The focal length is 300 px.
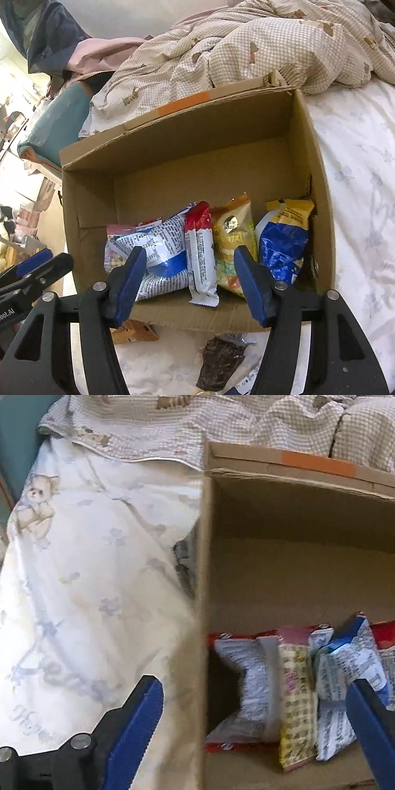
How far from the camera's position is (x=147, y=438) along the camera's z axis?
43.6 cm

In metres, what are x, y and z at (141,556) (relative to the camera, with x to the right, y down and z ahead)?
(-0.062, -0.040, 0.325)

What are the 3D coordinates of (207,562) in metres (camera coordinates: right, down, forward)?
(0.005, -0.016, 0.153)

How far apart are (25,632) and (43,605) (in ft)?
0.11

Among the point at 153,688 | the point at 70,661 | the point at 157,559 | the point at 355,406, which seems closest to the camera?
the point at 153,688

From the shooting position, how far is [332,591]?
248mm

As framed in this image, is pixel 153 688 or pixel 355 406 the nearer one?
pixel 153 688

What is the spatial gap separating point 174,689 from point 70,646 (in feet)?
0.36

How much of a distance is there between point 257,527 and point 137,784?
0.23m

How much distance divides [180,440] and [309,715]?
1.404 feet

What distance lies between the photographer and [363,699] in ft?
0.28

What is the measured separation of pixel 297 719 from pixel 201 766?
69 mm

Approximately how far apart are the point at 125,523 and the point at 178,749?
258 millimetres

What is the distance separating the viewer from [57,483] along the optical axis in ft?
1.28

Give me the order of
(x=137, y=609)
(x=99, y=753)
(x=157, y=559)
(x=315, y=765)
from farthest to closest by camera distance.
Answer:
(x=157, y=559)
(x=137, y=609)
(x=315, y=765)
(x=99, y=753)

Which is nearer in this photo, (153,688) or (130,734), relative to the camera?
(130,734)

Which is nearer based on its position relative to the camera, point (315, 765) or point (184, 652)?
point (315, 765)

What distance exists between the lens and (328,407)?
1.231ft

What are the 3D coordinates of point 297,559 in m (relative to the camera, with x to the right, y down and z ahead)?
(0.088, -0.030, 0.252)

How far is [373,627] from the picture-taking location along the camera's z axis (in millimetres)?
211

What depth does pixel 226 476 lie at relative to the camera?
0.16m

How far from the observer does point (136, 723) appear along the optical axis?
0.09 metres

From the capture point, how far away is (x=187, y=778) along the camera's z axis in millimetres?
205
